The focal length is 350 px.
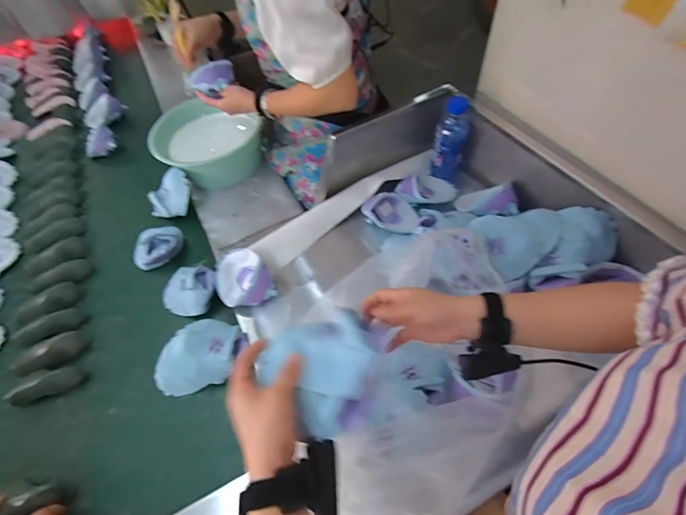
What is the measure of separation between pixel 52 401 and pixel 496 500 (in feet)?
2.764

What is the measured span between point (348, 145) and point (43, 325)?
2.609ft

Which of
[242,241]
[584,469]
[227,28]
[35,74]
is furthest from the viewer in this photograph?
[35,74]

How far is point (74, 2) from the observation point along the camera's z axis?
5.531 ft

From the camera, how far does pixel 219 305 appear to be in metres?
0.783

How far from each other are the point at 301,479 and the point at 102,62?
1965mm

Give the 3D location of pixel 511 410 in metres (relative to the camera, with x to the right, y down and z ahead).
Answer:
(0.249, 0.227, 0.519)

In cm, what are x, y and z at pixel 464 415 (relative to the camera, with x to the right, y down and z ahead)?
(18.2, 23.7, 52.5)

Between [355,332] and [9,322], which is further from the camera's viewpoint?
[9,322]

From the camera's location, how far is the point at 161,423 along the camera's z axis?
0.680 m

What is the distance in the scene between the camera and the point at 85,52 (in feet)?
5.181

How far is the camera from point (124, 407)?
0.700 metres

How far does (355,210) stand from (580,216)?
1.522ft

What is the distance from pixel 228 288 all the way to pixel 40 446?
0.451 m

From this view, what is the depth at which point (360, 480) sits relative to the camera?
19.93 inches

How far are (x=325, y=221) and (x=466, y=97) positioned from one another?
0.423 m

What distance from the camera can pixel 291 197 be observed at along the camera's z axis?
38.28 inches

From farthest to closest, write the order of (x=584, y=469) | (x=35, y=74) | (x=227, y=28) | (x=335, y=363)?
(x=35, y=74) → (x=227, y=28) → (x=335, y=363) → (x=584, y=469)

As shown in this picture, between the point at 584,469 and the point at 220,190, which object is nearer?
the point at 584,469

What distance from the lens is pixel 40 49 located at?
1.690m

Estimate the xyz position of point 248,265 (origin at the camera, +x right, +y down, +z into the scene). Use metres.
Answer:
(-0.211, 0.018, 0.780)

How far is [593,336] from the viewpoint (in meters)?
0.387

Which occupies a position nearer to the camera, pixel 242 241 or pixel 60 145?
pixel 242 241
